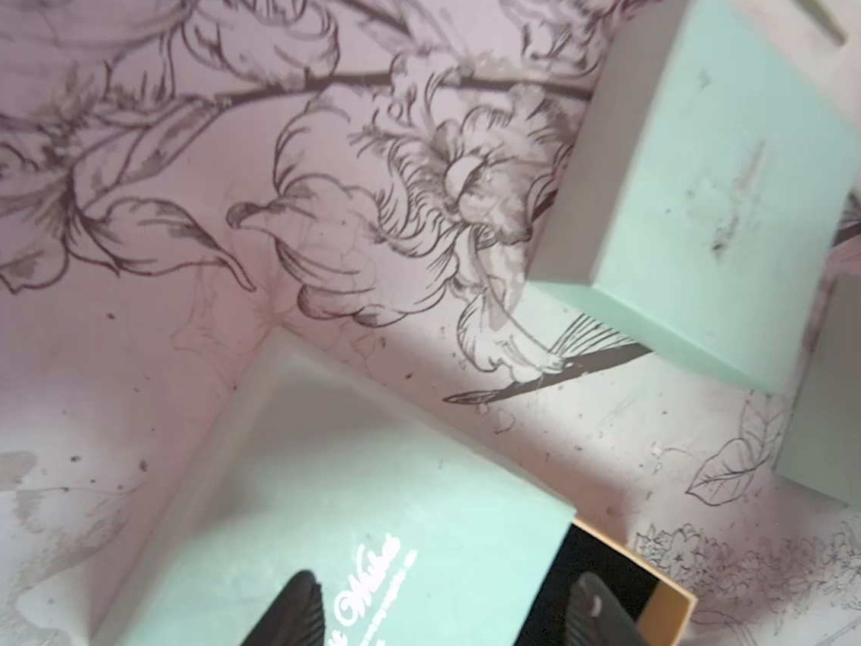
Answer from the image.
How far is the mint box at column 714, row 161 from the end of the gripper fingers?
13.8 cm.
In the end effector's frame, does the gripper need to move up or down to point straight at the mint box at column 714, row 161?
Up.
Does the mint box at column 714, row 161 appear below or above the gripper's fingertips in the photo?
Above.
